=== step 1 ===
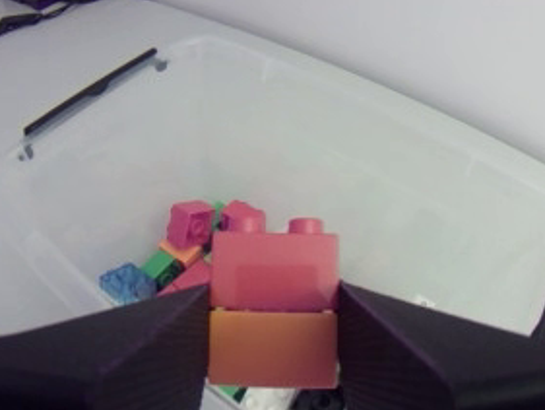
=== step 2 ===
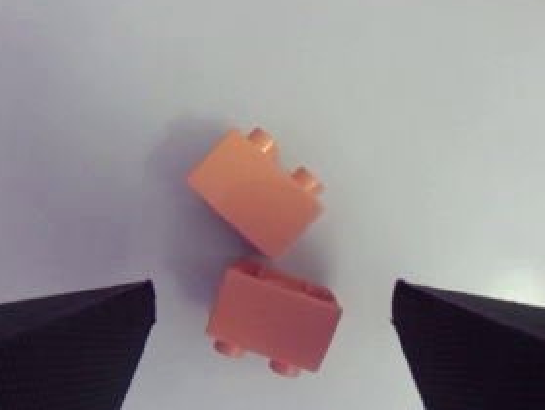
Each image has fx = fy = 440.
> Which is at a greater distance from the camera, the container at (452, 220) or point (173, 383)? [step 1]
the container at (452, 220)
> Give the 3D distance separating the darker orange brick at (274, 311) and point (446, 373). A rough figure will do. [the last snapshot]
0.05 m
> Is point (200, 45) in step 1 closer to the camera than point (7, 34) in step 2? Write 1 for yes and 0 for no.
0
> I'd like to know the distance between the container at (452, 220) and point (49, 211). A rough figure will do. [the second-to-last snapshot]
0.25 m
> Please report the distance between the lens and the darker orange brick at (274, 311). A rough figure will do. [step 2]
0.11 m
